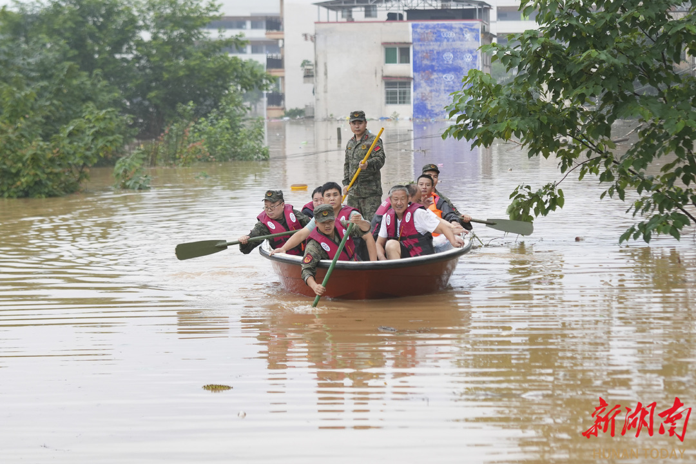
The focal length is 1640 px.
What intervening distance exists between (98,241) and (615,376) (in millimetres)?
14340

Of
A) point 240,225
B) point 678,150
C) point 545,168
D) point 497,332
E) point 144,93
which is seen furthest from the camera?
point 144,93

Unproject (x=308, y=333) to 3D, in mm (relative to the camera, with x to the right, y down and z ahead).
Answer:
(-326, 835, 13523)

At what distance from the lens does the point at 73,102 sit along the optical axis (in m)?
48.2

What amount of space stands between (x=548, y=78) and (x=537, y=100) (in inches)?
28.5

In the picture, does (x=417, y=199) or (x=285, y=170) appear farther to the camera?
(x=285, y=170)

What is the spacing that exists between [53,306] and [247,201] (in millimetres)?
16420

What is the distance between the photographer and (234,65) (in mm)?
62500

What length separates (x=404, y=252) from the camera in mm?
16484

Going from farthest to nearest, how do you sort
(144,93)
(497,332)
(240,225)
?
(144,93) → (240,225) → (497,332)

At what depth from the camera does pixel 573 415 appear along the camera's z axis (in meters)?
9.36

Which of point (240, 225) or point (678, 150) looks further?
point (240, 225)

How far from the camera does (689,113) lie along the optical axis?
15.8 metres

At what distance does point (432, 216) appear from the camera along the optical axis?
16.4 m

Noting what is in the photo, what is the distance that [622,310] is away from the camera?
14.2 metres

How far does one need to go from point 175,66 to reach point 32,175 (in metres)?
27.1

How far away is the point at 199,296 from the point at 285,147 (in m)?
49.6

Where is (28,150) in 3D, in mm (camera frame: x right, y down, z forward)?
(-6826, -1743, 35156)

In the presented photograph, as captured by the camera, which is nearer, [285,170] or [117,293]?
[117,293]

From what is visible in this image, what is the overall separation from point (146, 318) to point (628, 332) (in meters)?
4.50

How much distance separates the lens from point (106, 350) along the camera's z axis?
12734 mm

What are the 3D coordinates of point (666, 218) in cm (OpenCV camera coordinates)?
(328, -14, 1698)

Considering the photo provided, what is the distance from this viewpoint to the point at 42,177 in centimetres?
3487
